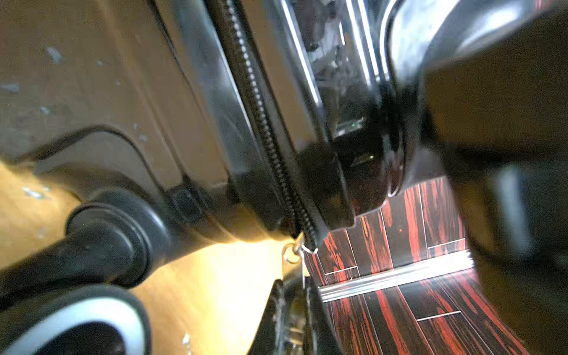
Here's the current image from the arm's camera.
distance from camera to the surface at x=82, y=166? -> Roughly 8.3 centimeters from the viewpoint.
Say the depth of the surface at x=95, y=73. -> Estimated at 6.6 centimeters.
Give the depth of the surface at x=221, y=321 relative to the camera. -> Looks like 19.3 centimeters.
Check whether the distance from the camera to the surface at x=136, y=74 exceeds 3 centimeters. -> yes
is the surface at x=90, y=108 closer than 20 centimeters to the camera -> yes
